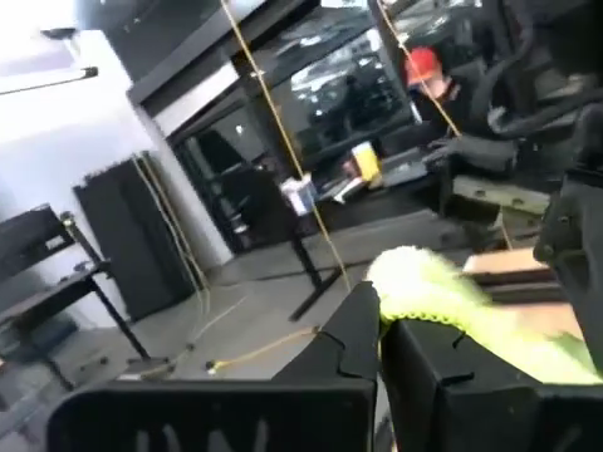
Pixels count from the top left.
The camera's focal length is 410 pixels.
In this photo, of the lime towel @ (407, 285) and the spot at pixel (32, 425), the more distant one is the spot at pixel (32, 425).
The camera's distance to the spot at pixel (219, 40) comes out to four hundred three centimetres.
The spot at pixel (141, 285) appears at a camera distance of four hundred fifty-six centimetres.
